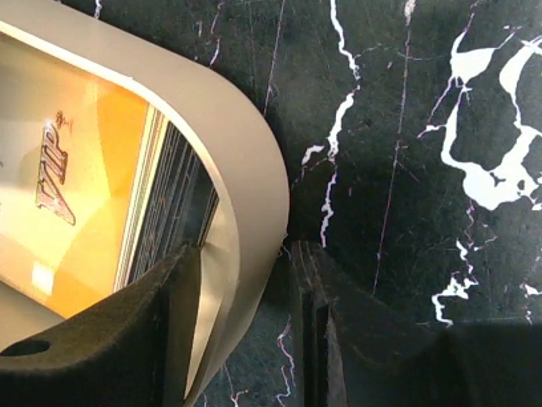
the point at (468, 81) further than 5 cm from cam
Yep
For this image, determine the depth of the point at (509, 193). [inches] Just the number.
5.0
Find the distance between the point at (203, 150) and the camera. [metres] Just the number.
0.111
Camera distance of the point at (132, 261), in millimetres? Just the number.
153
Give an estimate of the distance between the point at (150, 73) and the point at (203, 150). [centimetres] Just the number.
2.3
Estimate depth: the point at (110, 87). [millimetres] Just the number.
138
